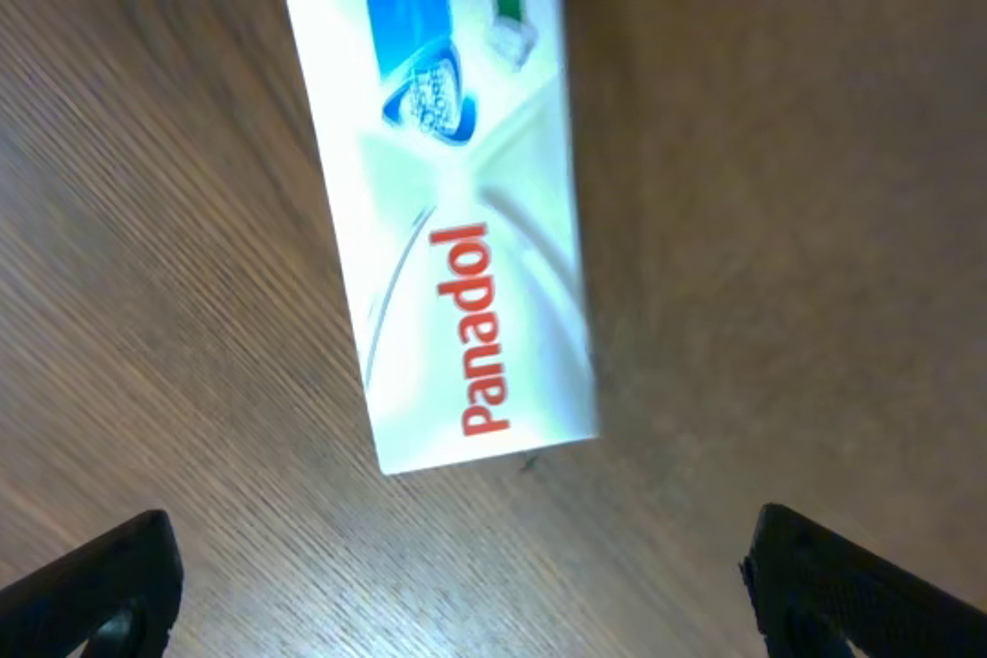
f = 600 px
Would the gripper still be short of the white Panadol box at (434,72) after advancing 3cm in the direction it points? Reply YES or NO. YES
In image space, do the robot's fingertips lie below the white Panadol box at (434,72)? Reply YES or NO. YES
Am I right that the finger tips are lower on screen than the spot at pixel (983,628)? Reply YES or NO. NO
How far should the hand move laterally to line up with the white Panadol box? 0.6cm left
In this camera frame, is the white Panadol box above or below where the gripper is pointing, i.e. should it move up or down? Up
